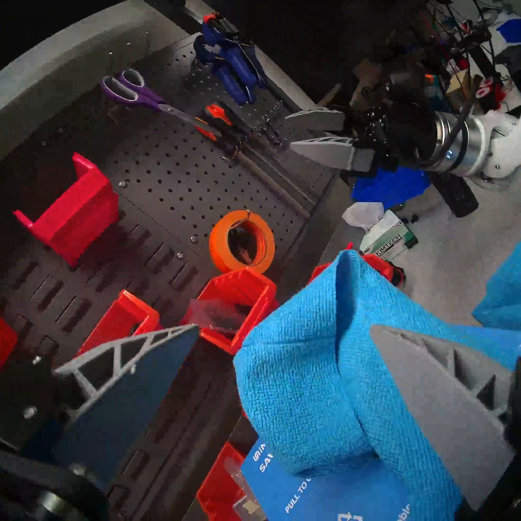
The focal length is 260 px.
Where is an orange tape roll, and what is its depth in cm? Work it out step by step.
Position in the image: (247, 220)
Opposite edges: (209, 241), (274, 242)
Size in pixels = √((274 - 209)² + (242 - 241)²) = 65 px
Physical size ≈ 11.9 cm
Depth = focal length · physical size / size in pixels = 260 · 11.9 / 65 = 47.6 cm
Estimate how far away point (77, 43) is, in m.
0.491
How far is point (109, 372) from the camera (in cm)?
7.1
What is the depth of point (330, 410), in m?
0.141
